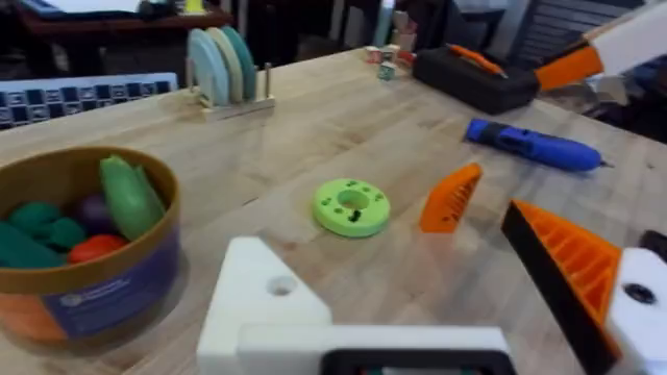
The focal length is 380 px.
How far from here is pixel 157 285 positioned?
0.897 feet

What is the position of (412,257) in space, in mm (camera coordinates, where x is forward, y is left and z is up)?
(402, -86, -70)

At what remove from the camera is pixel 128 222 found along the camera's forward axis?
0.290 meters

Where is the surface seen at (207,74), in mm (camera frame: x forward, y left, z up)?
(571, 184, 176)

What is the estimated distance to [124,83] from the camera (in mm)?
1418

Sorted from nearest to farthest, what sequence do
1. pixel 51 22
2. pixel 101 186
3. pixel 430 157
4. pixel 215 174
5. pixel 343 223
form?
1. pixel 101 186
2. pixel 343 223
3. pixel 215 174
4. pixel 430 157
5. pixel 51 22

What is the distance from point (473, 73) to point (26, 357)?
0.788m

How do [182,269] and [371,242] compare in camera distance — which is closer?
[182,269]

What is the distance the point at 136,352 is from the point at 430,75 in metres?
0.757

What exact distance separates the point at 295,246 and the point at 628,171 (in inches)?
23.52

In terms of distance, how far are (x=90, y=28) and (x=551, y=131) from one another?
1.368 meters

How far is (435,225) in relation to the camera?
1.424 ft

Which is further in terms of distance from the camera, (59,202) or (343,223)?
(343,223)

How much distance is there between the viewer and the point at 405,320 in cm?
33.7

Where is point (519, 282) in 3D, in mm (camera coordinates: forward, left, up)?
(393, -196, -95)

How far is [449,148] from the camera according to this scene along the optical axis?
61.6cm

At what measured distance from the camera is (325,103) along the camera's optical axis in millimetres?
695

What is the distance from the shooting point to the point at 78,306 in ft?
0.784

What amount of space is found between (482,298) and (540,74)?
0.214 m

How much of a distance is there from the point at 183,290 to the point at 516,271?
336 mm

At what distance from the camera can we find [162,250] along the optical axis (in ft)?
0.857

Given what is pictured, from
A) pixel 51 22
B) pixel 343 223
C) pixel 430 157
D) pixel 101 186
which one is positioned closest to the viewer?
pixel 101 186

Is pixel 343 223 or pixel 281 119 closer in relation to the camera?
pixel 343 223
